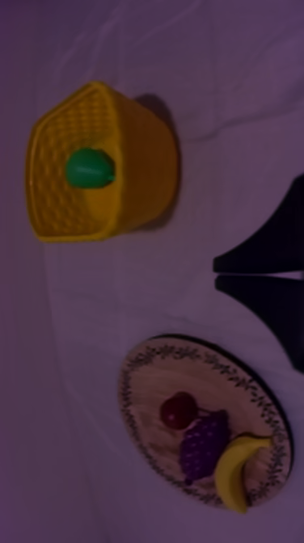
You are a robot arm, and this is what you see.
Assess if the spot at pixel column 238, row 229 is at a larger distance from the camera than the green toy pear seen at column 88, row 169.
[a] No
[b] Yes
[a] No
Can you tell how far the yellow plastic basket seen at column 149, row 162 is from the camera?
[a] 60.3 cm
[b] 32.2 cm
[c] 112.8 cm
[b] 32.2 cm
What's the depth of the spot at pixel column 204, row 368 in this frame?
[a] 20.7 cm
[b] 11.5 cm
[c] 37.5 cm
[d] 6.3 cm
[c] 37.5 cm
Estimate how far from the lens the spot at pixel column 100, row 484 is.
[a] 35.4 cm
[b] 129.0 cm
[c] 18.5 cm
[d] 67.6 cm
[d] 67.6 cm
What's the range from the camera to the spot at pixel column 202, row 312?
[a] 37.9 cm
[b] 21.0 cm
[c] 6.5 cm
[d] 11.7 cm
[a] 37.9 cm
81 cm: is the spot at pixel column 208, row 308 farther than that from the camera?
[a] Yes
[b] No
[b] No
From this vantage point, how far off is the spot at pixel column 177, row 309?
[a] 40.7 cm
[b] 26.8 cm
[a] 40.7 cm
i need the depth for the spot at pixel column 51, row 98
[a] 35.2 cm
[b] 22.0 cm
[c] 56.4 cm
[c] 56.4 cm
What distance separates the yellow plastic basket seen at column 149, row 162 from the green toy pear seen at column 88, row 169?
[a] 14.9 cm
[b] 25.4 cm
[a] 14.9 cm
